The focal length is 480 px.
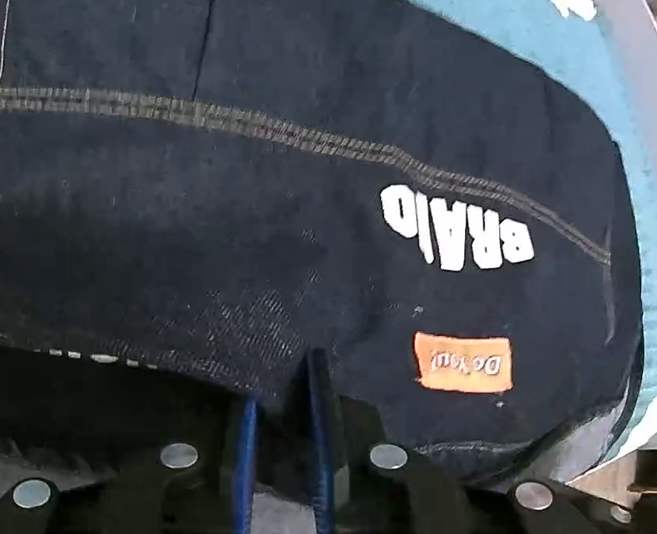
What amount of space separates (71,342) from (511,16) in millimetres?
420

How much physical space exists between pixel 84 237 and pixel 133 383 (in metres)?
0.051

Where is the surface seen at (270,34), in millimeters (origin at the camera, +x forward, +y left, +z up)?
(189, 24, 101)

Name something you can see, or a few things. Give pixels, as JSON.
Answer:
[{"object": "orange label", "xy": [465, 361]}]

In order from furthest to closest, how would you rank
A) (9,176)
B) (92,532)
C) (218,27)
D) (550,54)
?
(550,54) → (218,27) → (9,176) → (92,532)

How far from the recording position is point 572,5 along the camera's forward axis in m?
0.460

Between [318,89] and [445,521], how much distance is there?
175 mm

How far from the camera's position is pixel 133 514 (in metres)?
0.063

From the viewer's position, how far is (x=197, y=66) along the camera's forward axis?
6.64 inches

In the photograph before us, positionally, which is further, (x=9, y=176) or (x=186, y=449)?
(x=9, y=176)

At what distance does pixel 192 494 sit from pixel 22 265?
9.8 centimetres

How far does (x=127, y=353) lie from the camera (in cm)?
13.2

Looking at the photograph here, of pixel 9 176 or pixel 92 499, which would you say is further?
pixel 9 176

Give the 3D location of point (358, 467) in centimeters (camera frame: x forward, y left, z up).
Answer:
(8.5, -0.6, -3.8)

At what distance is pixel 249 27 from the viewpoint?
0.184 metres

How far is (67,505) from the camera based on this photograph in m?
0.067

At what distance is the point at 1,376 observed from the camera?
127 mm

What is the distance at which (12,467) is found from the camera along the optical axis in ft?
0.416
